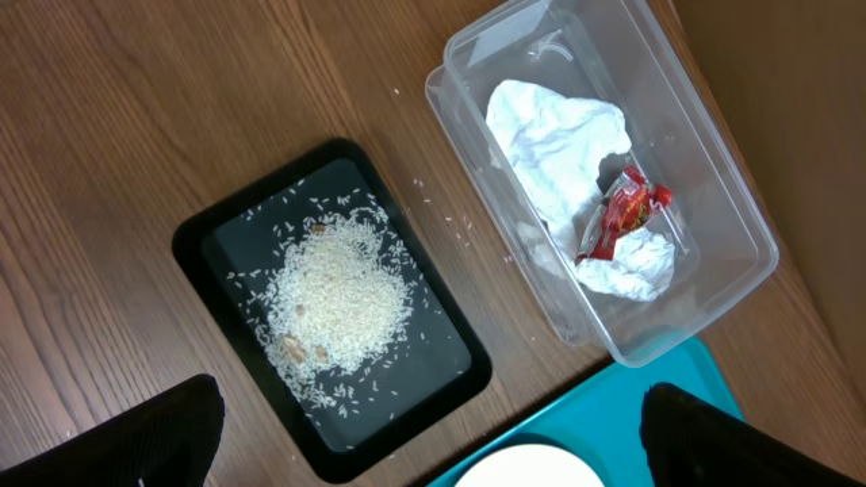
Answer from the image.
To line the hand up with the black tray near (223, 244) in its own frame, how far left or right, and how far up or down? You'd move 19.7 cm left and 10.7 cm down.
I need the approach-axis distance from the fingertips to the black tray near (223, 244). Something like 29.7 cm.
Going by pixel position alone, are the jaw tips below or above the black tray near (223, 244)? In the photo, the jaw tips are below the black tray near (223, 244).
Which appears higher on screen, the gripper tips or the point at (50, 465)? The gripper tips are higher in the image.
